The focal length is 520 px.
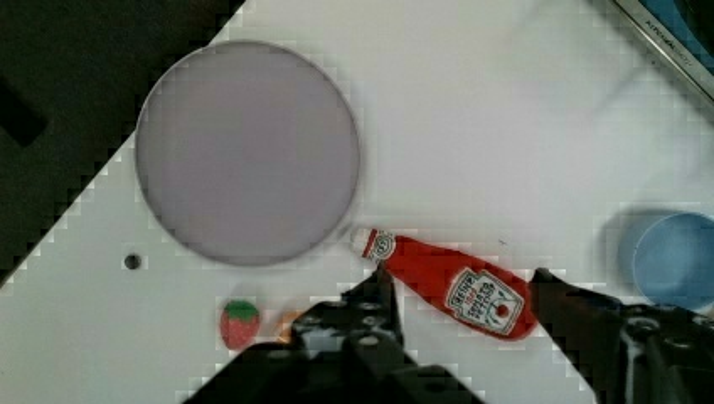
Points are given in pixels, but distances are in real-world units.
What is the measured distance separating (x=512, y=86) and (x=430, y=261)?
21.8cm

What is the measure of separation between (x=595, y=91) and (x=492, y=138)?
0.13 metres

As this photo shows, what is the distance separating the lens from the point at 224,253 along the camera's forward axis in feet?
1.80

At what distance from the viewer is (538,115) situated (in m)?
0.59

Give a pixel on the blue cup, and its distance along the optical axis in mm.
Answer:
[674, 260], 603 mm

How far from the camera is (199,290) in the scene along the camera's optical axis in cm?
57.3

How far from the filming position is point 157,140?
540 mm

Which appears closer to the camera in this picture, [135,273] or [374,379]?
[374,379]

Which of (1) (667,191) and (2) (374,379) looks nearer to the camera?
(2) (374,379)

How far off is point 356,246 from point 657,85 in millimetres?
392

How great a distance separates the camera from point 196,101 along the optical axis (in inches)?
21.21

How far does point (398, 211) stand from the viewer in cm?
57.8

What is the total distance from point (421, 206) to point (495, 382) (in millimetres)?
221

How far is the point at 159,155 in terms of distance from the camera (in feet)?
1.77

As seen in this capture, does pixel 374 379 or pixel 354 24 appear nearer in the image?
pixel 374 379

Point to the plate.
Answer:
(248,154)

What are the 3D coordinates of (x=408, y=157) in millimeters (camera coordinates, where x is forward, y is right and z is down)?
(580, 49, -44)

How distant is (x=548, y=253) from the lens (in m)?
0.59

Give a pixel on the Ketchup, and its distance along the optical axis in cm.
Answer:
(455, 285), 55.7 cm

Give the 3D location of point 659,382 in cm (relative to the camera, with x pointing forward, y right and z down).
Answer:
(10.7, 6.1, 3.8)
